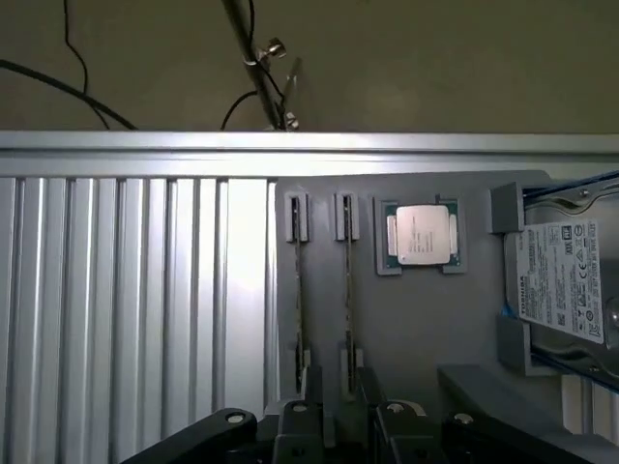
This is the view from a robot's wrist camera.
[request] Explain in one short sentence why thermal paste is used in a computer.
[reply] It helps heat pass from the processor to its cooler.
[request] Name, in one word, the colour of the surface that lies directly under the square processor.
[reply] Grey
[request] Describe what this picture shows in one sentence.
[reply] A dark gripper reaches over a grey fixture holding two upright thin boards, a square processor and a labelled drive, beside a ridged metal surface.
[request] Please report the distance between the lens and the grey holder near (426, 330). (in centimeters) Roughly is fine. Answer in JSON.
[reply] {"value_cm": 28}
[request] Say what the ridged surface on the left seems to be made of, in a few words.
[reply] Silvery metal, probably aluminium
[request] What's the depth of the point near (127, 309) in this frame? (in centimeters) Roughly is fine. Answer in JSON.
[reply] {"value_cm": 30}
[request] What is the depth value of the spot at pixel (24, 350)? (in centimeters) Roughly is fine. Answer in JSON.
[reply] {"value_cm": 30}
